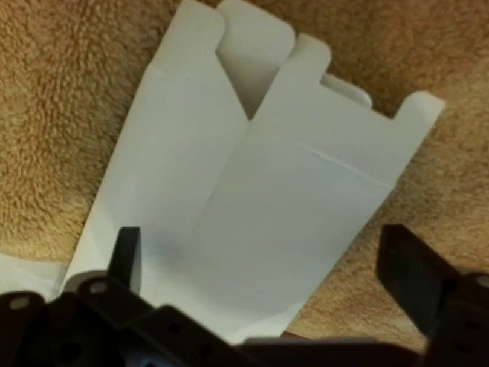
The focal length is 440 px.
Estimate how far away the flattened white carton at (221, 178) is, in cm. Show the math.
True size ≈ 8.7 cm
Edges: (122, 129), (350, 243)
Apparent size = sqrt((350 - 122)^2 + (243 - 129)^2) = 255 px
Distance from the camera = focal length * true size / apparent size = 440 * 8.7 / 255 = 15.0 cm
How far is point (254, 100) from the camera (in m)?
0.144
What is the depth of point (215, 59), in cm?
13.7
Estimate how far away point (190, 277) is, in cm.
16.1
